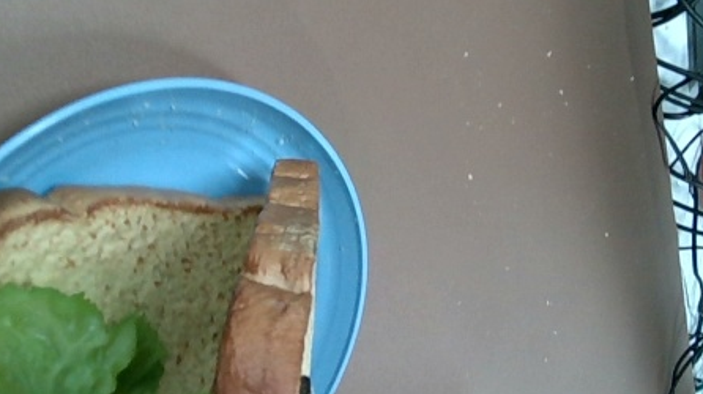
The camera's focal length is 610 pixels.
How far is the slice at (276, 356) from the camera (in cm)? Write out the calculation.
True size ≈ 1.9 cm
Endpoints: (222, 347), (307, 362)
Apparent size = √((307 − 222)² + (362 − 347)²) = 86 px
Distance from the camera = focal length × true size ÷ apparent size = 610 × 1.9 ÷ 86 = 13.5 cm
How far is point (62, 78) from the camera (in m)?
0.20
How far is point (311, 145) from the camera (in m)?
0.25
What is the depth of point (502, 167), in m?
0.39
